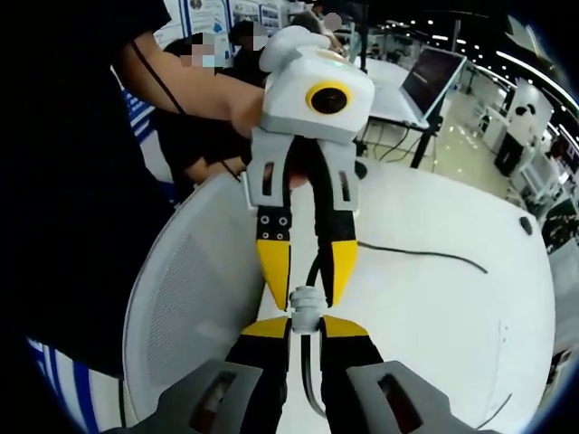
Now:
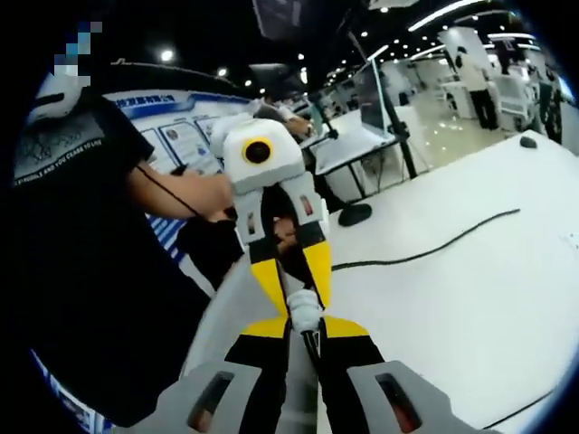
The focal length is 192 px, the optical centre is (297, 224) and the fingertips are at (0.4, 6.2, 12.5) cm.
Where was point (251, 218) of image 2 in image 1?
[269, 168]
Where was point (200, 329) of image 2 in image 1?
[155, 252]
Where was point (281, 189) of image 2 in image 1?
[319, 149]
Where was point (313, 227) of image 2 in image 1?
[346, 217]
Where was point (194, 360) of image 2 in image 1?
[145, 289]
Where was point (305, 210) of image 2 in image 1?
[342, 192]
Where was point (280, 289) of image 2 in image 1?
[286, 280]
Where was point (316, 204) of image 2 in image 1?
[353, 189]
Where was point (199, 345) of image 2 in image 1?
[151, 273]
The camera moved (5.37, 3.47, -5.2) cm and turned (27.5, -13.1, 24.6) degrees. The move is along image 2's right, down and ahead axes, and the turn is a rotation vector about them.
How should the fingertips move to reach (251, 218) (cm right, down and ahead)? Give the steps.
In image 1: (269, 168)
Lens distortion: small
Corrected for the turn = (269, 168) rotated by (-27.5, 13.1, -24.6) degrees = (312, 267)
Parallax in x = 312 − 251 = 61 px
Pixels from centre = 312 − 297 = 15 px
Depth = (focal length × move right − pixels from centre × move ahead) ÷ parallax = (192 × 5.37 − 15 × (-5.2)) ÷ 61 = (1031.04 − (-78)) ÷ 61 = 1109.04 ÷ 61 = 18.2 cm
Right of the camera = (x − centre x) × depth ÷ focal length = (251 − 297) × 18.2 ÷ 192 = -4.4 cm
Down from the camera = (y − centre y) × depth ÷ focal length = (218 − 224) × 18.2 ÷ 192 = -0.6 cm
From the fingertips = (right, down, depth) − fingertips = (-4.4, -0.6, 18.2) − (0.4, 6.2, 12.5) = (-4.8, -6.8, 5.7) cm
Between the fingers? no
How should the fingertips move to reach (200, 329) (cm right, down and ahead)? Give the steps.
In image 1: (155, 252)
Lens distortion: too large to triangulate
Depth by eye ≈ 22.7 cm
Right of the camera ≈ -14.5 cm
Down from the camera ≈ 15.6 cm
From the fingertips = (right, down, depth) − fingertips = (-14.5, 15.6, 22.7) − (0.4, 6.2, 12.5) = (-14.9, 9.4, 10.2) cm
Between the fingers? no
